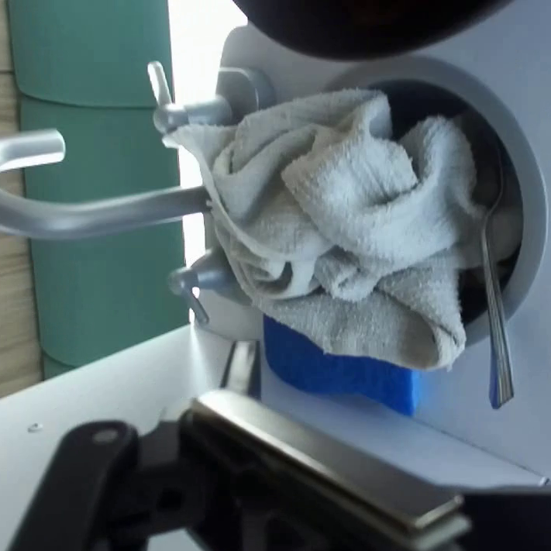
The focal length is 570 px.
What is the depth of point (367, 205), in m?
0.275
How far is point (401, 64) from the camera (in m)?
0.284
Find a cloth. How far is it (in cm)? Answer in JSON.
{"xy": [347, 214], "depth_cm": 26.8}
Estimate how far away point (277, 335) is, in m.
0.368
